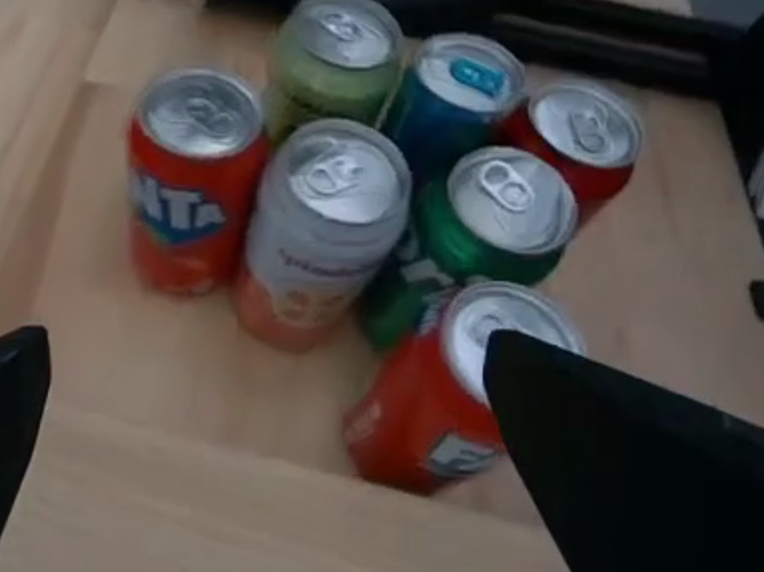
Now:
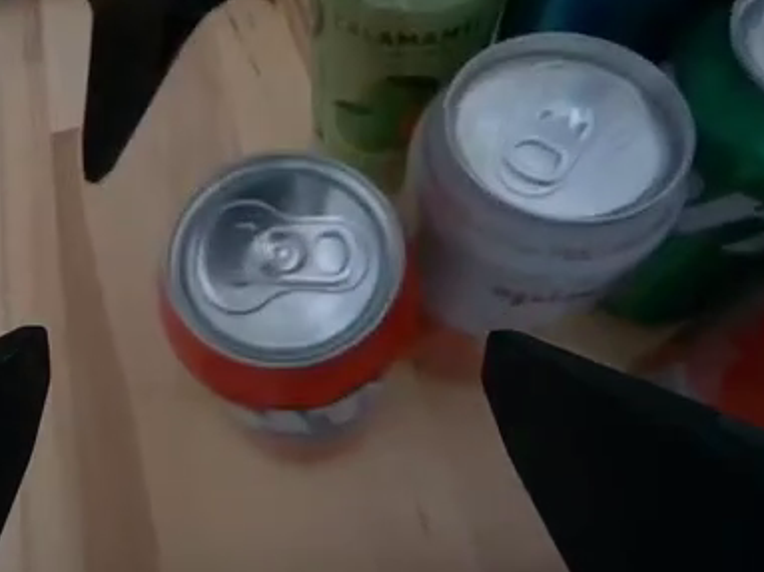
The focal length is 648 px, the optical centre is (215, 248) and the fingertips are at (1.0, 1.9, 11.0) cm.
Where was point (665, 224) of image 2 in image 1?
[377, 243]
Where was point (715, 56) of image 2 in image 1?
[447, 180]
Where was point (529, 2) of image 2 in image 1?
[388, 119]
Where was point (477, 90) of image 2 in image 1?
[315, 138]
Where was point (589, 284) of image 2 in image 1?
[325, 262]
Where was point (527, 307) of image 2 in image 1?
[292, 268]
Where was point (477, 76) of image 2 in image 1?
[319, 131]
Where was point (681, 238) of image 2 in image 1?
[405, 284]
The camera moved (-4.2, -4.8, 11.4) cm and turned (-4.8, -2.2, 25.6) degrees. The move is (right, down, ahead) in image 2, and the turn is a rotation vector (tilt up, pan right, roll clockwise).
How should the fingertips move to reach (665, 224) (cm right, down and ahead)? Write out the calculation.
Same point in image 1: (377, 243)
Lens distortion: small
Without the rotation = (377, 243) rotated by (4.8, 2.2, -25.6) degrees = (374, 113)
Parallax in x = 374 - 665 = -291 px
Pixels from centre = 374 - 215 = 159 px
Depth = (focal length × move right - pixels from centre × move ahead) / parallax = (648 × (-4.2) - 159 × 11.4) / (-291) = (-2721.6 - 1812.6) / (-291) = -4534.2 / (-291) = 15.6 cm
Right of the camera ≈ 11.0 cm
Down from the camera ≈ -0.6 cm
Offset = (right, down, depth) - fingertips = (11.0, -0.6, 15.6) - (1.0, 1.9, 11.0) = (10.0, -2.5, 4.6) cm
Would closing now pinch that exact spot? no
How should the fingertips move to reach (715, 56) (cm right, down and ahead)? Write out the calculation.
Same point in image 1: (447, 180)
Lens distortion: small
Without the rotation = (447, 180) rotated by (4.8, 2.2, -25.6) degrees = (413, 22)
Parallax in x = 413 - 715 = -302 px
Pixels from centre = 413 - 215 = 198 px
Depth = (focal length × move right - pixels from centre × move ahead) / parallax = (648 × (-4.2) - 198 × 11.4) / (-302) = (-2721.6 - 2257.2) / (-302) = -4978.8 / (-302) = 16.5 cm
Right of the camera ≈ 12.9 cm
Down from the camera ≈ -5.0 cm
Offset = (right, down, depth) - fingertips = (12.9, -5.0, 16.5) - (1.0, 1.9, 11.0) = (11.9, -6.9, 5.5) cm
Would closing now pinch that exact spot? no
